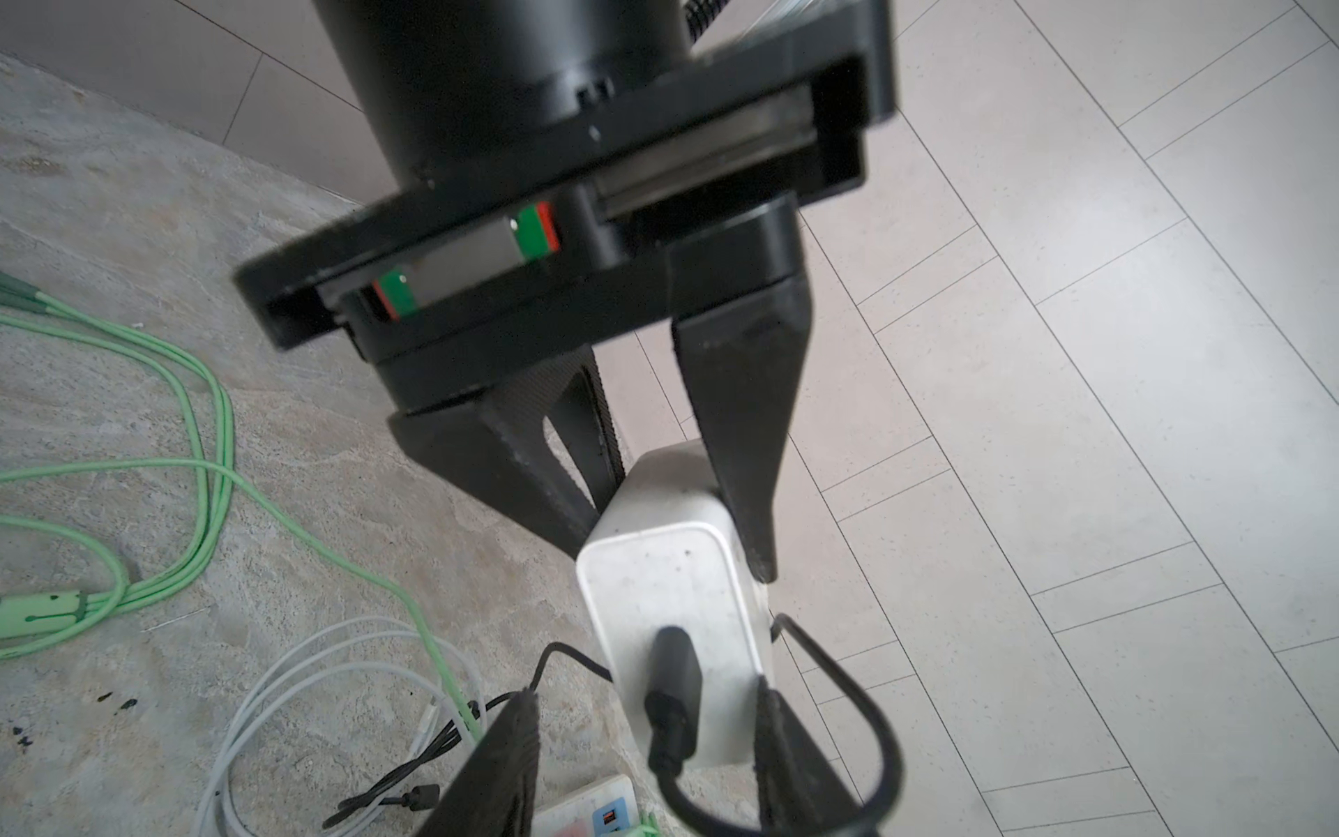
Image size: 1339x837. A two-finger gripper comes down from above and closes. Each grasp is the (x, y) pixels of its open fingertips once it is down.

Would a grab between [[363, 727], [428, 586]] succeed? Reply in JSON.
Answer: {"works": true}

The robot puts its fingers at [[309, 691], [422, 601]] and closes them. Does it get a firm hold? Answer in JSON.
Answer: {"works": true}

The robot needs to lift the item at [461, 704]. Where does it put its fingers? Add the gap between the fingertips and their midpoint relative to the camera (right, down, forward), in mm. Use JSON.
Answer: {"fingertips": [[381, 728], [457, 622]], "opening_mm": 74, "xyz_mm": [-137, 127, 292]}

